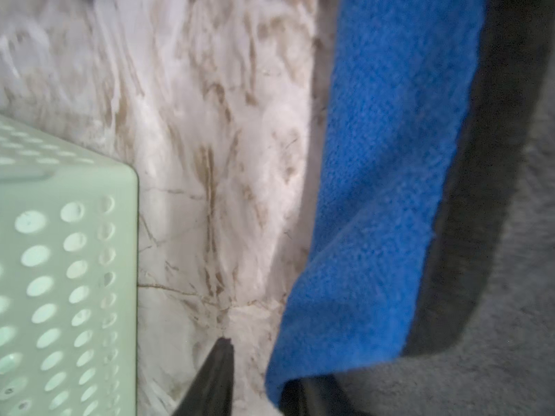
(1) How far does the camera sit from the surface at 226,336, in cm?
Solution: 13.3 centimetres
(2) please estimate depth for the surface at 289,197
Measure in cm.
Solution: 10.1 centimetres
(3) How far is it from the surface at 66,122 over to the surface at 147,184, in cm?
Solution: 7.5 centimetres
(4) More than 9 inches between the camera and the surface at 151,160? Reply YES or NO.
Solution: NO
